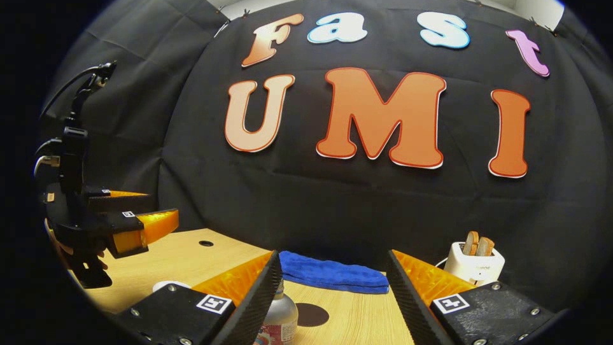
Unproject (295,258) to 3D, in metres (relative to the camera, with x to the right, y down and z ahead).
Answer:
(-0.045, 0.320, 0.615)

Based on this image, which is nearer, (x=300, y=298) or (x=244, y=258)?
(x=300, y=298)

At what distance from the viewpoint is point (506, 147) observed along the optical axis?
0.361 m

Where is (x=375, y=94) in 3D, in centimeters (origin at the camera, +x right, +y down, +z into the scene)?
(20.0, -26.5, 54.2)

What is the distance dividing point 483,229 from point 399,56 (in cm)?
67.2

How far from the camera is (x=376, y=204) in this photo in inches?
20.89

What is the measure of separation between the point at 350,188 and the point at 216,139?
60.6 cm

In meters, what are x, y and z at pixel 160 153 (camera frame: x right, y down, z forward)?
(-0.777, -0.104, 0.864)

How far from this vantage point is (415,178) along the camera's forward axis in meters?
0.488

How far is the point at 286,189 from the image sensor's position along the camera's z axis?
0.647 meters

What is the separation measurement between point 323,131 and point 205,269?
2.107 ft

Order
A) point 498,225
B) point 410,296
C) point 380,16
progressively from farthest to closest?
point 380,16, point 498,225, point 410,296

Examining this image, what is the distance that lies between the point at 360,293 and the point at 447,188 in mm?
420

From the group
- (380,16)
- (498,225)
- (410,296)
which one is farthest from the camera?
(380,16)

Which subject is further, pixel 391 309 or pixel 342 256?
pixel 342 256

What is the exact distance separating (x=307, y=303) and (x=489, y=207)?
0.582 meters

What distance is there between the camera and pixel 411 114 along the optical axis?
49.4 cm

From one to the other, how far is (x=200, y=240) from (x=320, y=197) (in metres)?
0.583

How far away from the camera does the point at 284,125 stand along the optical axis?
66.2 cm

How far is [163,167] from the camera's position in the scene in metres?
0.886

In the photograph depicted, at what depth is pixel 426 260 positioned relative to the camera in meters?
0.471

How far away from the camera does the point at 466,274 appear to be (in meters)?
0.282

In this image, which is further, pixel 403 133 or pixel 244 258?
pixel 244 258
